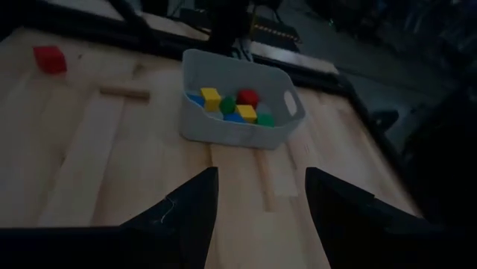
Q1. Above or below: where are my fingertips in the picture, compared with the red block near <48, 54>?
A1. Below.

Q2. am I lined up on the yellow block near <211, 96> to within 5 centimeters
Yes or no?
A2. No.

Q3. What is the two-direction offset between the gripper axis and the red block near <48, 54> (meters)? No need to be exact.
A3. 0.30 left, 0.04 up

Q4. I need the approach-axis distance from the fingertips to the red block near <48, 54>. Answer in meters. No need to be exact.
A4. 0.28

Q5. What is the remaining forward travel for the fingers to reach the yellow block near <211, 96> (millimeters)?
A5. 307

